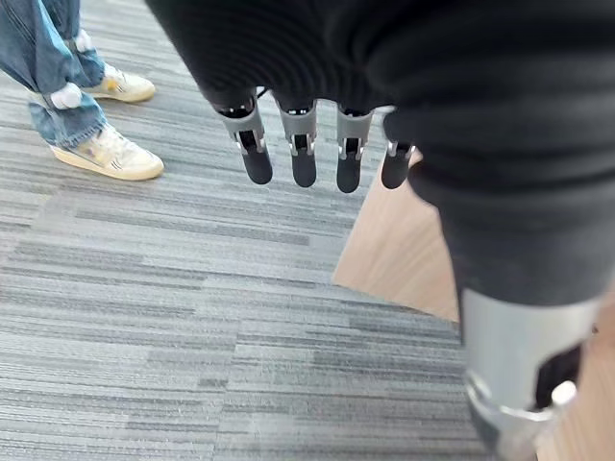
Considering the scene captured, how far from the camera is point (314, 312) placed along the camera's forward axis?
1.802 ft

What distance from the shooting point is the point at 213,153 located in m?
0.760

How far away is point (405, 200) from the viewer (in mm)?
343

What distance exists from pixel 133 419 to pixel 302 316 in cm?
28.7

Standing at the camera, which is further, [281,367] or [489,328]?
[281,367]

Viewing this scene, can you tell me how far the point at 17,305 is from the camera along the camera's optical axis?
1.595 ft

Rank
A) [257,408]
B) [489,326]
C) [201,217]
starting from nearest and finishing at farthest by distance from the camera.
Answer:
[489,326] < [257,408] < [201,217]

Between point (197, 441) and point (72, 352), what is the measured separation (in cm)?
23.7

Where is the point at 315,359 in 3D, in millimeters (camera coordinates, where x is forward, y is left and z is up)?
(502, -1, -187)

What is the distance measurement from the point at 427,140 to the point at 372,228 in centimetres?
33.9

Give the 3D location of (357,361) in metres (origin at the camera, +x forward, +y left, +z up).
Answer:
(0.512, -0.073, -0.193)

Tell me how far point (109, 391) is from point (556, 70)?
569 millimetres

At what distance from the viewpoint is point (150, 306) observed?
0.514 metres

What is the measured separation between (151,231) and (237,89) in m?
0.596

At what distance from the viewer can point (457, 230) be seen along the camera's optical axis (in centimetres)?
6.6

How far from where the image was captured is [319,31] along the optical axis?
6.4cm

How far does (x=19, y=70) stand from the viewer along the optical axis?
0.503m

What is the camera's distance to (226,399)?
1.484 feet

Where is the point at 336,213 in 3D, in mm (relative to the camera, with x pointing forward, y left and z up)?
(706, -52, 81)

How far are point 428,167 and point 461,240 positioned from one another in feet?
0.058

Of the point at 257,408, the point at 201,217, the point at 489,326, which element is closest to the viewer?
the point at 489,326

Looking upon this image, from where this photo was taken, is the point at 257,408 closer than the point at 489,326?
No

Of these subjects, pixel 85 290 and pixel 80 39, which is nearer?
pixel 85 290
